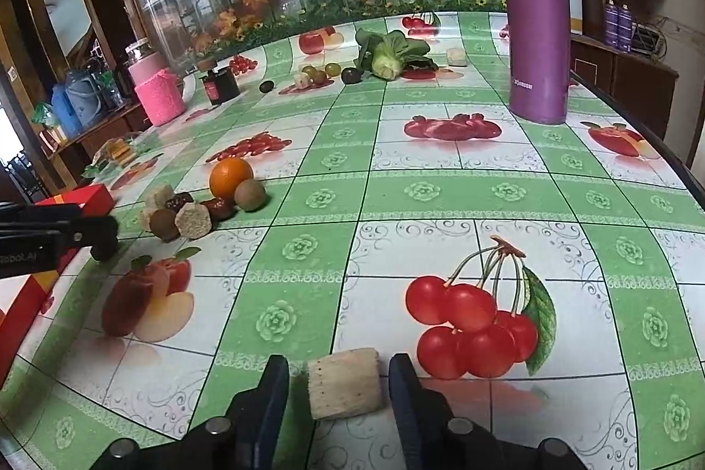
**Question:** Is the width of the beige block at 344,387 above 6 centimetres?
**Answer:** No.

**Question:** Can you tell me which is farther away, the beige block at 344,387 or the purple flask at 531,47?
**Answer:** The purple flask.

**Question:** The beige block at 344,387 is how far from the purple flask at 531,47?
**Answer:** 30.8 centimetres.

